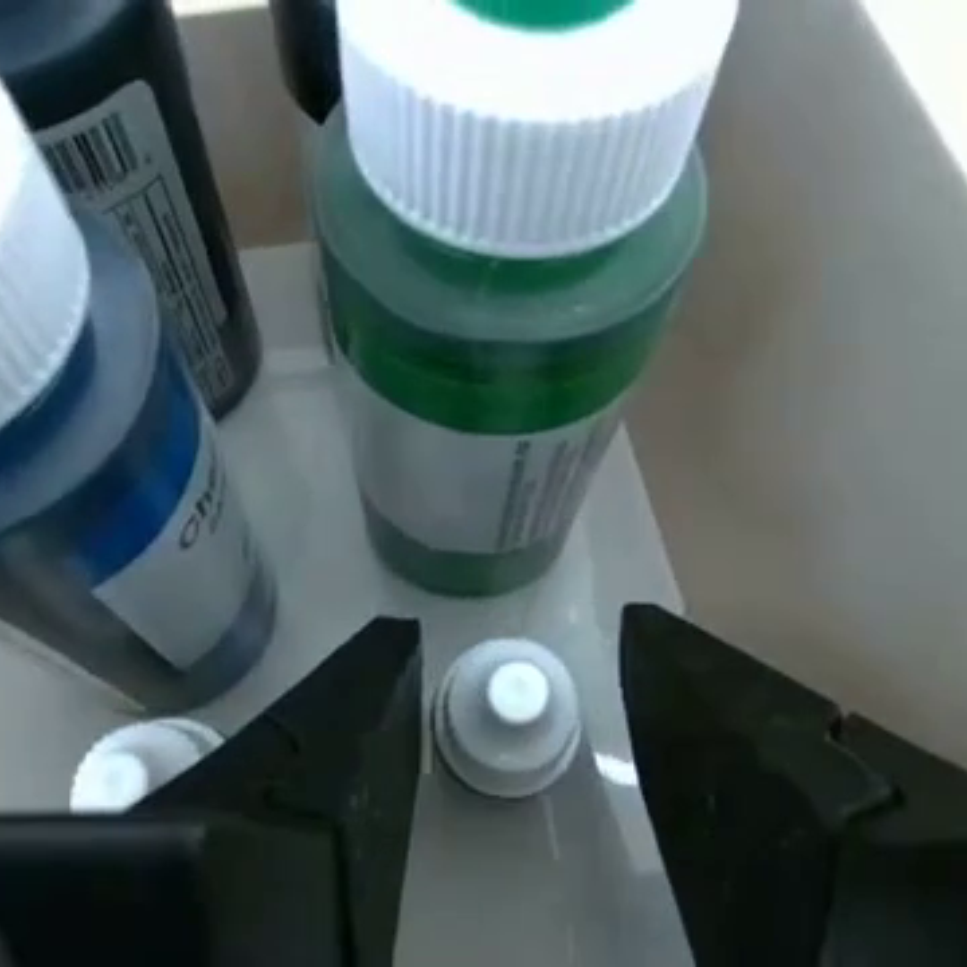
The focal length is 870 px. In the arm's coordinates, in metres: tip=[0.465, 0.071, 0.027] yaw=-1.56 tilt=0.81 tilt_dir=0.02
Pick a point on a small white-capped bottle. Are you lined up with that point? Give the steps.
Small white-capped bottle: pixel (511, 723)
Spot straight below the gripper: (521, 641)
Error right in the image ≈ -0.001 m
Error up in the image ≈ -0.011 m
Image right, in the arm's axes = (cos(yaw), sin(yaw)) = (cos(-1.56), sin(-1.56)) = (0.011, -1.000)
Image up, in the arm's axes = (-sin(yaw), cos(yaw)) = (1.000, 0.011)
Move = error right × image right + error up × image up = -0.001 × (0.011, -1.000) + (-0.011) × (1.000, 0.011) = (-0.011, 0.001) m
Target = tip + move = (0.465, 0.071) + (-0.011, 0.001) = (0.454, 0.072) m
Length of the move = √((-0.011)² + 0.001²) = 0.011 m
Lined up (within 0.02 m)? 0.011 < 0.02, so yes
